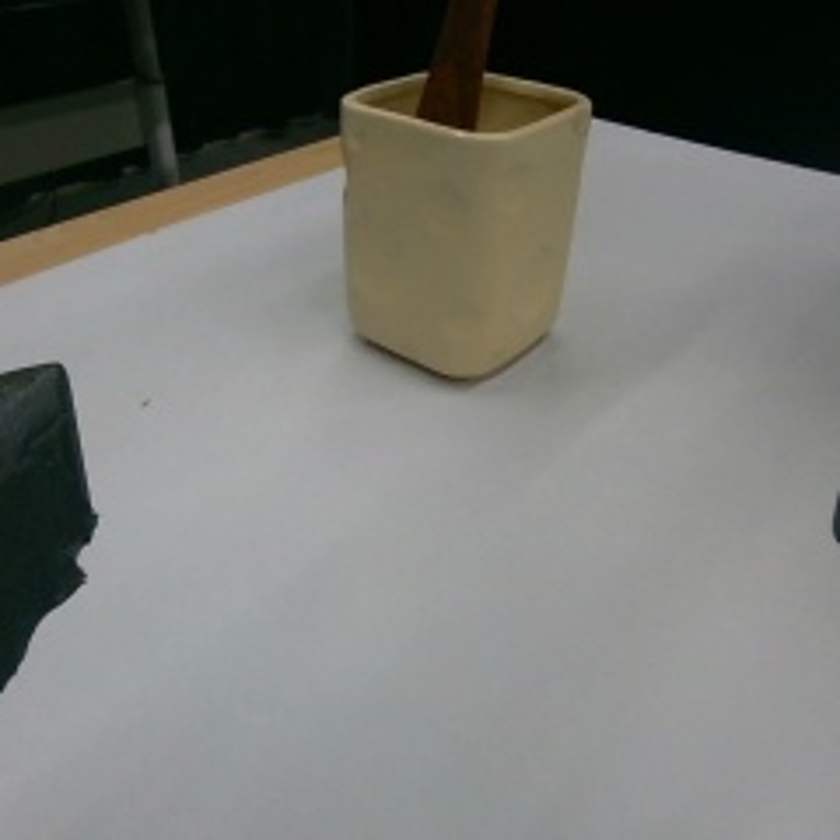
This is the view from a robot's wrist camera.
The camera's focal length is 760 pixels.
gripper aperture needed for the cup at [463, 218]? The cup at [463, 218]: about 9.7 cm.
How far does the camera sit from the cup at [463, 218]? Roughly 28.7 cm from the viewpoint.
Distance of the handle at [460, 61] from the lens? Around 30.7 cm.
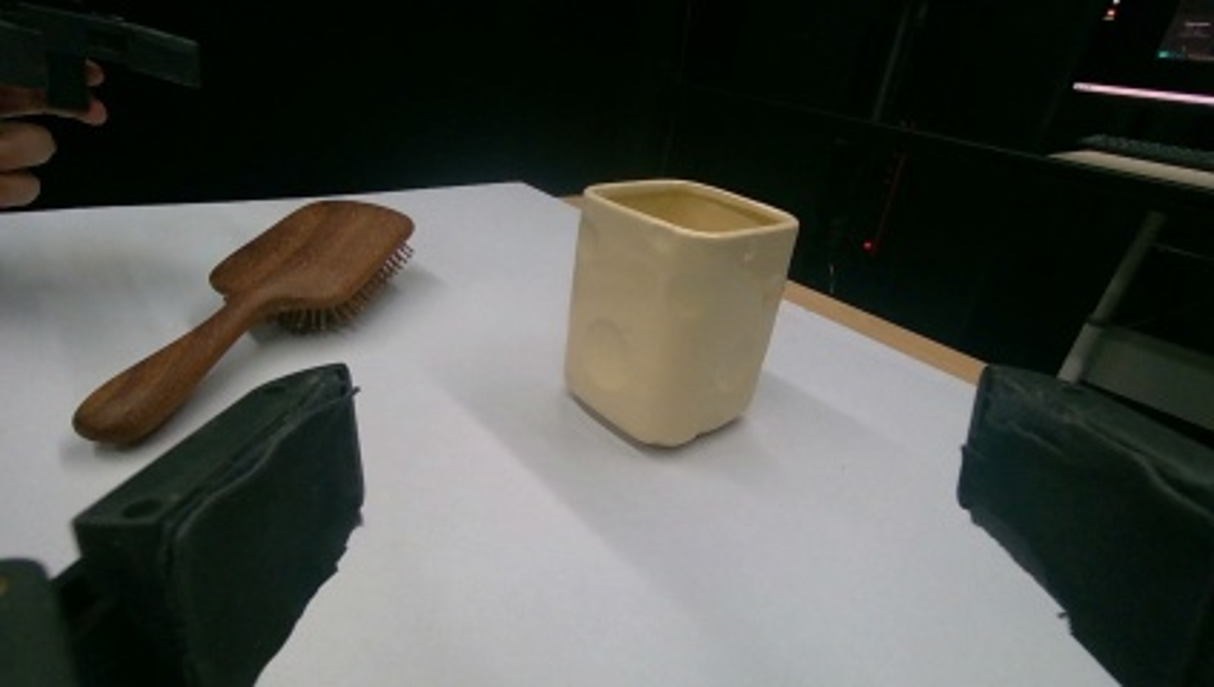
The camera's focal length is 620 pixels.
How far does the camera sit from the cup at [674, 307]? Roughly 25.9 cm from the viewpoint.
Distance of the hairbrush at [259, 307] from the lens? Around 32.2 cm.
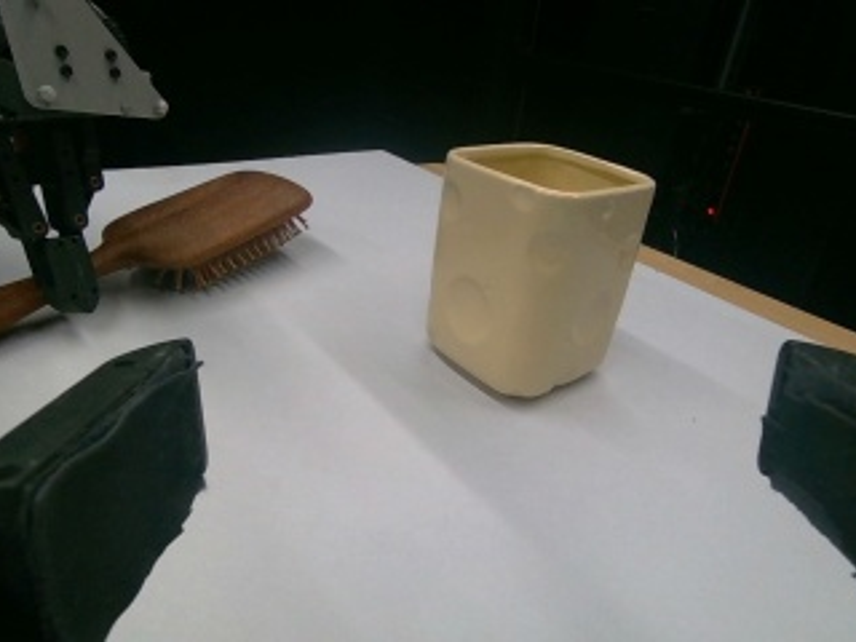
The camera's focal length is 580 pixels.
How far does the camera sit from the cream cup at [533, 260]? Roughly 25.2 cm from the viewpoint.
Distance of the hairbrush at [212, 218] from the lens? Around 36.5 cm.
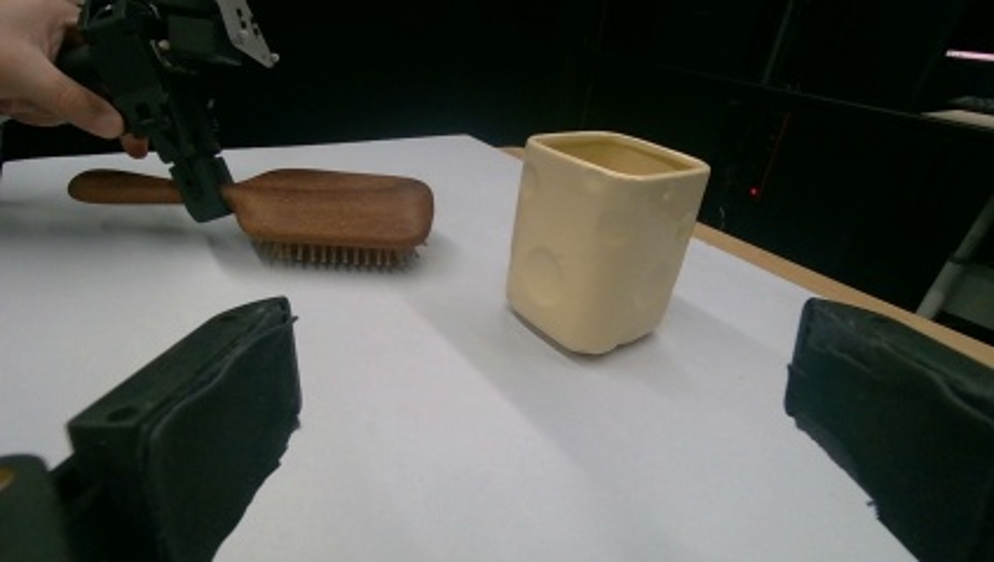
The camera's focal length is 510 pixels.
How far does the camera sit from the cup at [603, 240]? Roughly 25.2 cm from the viewpoint.
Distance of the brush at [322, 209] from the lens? Around 34.3 cm.
